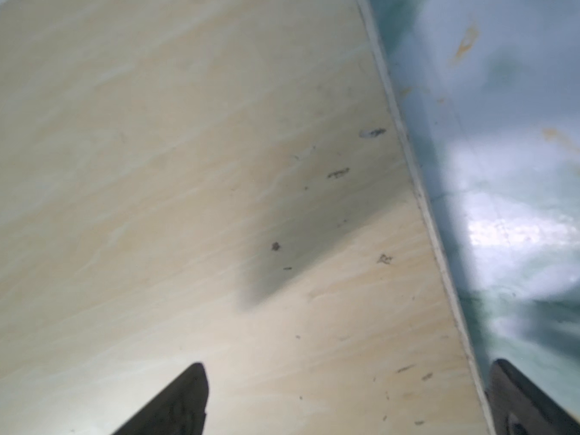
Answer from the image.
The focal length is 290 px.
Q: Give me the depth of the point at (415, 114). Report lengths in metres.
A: ~0.086 metres
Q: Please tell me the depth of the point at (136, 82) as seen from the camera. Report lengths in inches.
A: ~4.8 inches
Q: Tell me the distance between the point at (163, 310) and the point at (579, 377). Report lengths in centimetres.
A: ~16.4 centimetres
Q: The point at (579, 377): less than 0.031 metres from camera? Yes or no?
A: no
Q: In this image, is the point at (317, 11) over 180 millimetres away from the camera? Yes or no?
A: no
